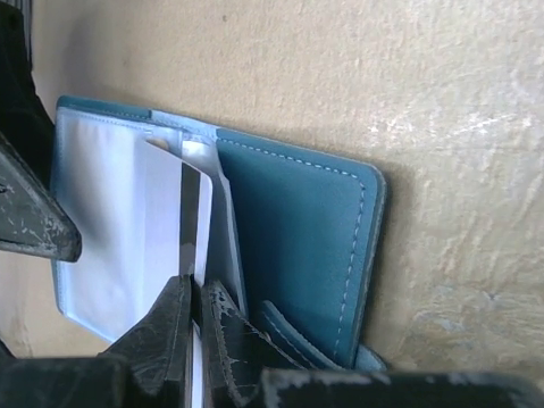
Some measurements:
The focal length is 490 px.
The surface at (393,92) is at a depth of 10.6 centimetres.
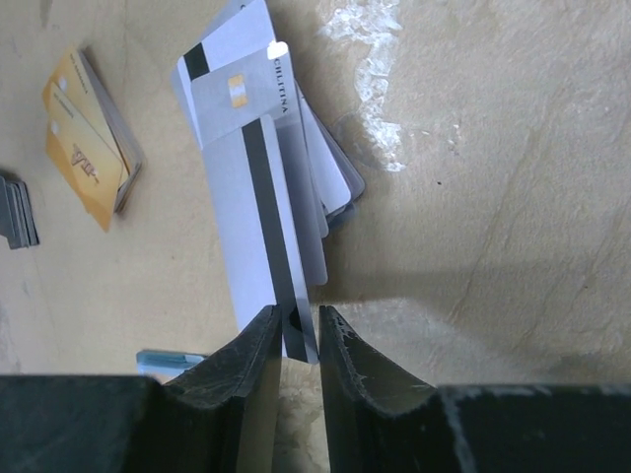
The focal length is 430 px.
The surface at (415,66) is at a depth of 13.5 centimetres.
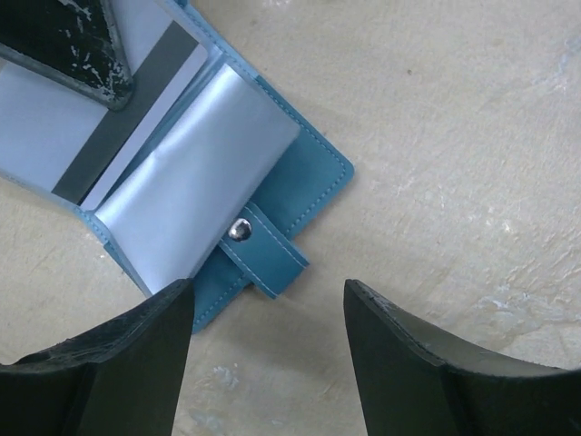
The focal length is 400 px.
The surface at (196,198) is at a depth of 16.0 centimetres.
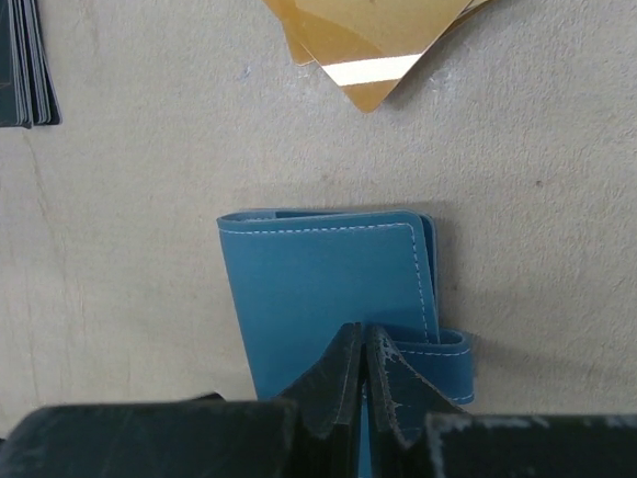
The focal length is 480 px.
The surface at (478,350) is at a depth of 15.2 centimetres.
